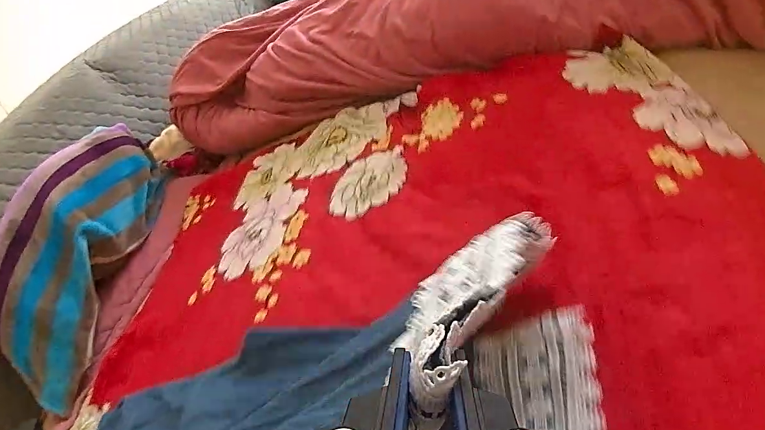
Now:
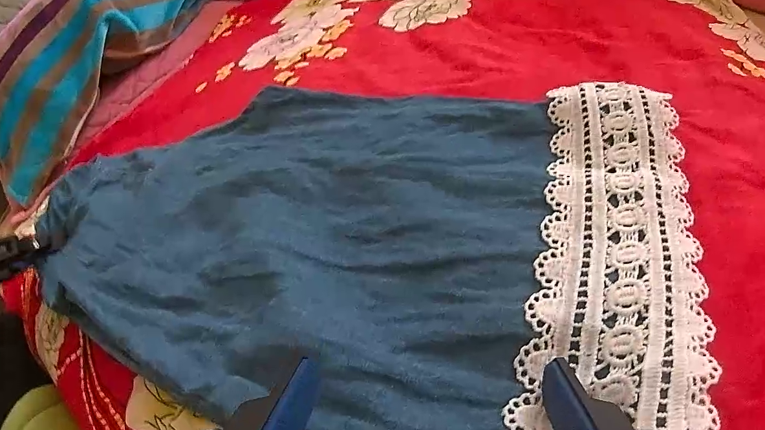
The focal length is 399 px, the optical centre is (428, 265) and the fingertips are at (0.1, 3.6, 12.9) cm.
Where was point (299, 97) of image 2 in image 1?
[282, 338]
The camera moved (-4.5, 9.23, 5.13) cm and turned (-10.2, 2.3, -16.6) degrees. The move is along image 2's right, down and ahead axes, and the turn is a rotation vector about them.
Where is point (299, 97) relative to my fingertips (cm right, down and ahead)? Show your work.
Same point in image 1: (282, 338)
Lens distortion: too large to triangulate
Depth by eye ≈ 27.0 cm
Right of the camera ≈ -9.7 cm
Down from the camera ≈ -12.7 cm
From the fingertips = (right, down, depth) - fingertips = (-9.7, -12.7, 27.0) - (0.1, 3.6, 12.9) = (-9.8, -16.3, 14.1) cm
Between the fingers? no
